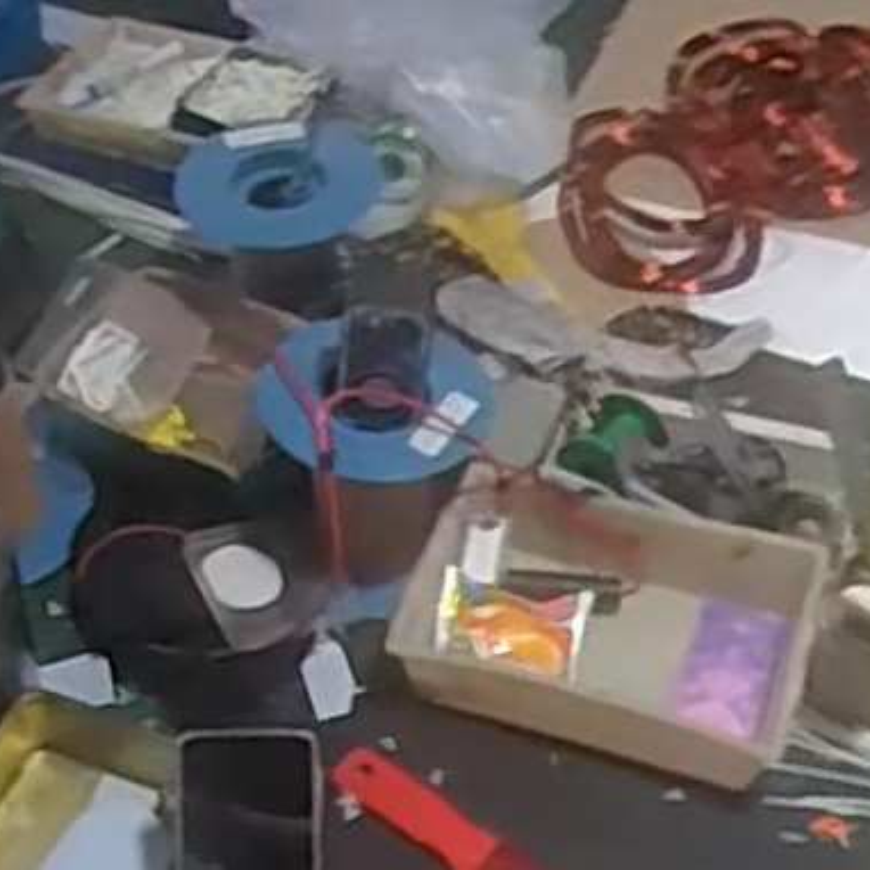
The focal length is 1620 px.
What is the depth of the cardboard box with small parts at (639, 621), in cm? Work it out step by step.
Edge pixels: (411, 577), (806, 674)
Actual size ≈ 25.8 cm
Apparent size = √((806 − 411)² + (674 − 577)²) = 407 px
Depth = focal length × actual size ÷ apparent size = 1620 × 25.8 ÷ 407 = 102.7 cm
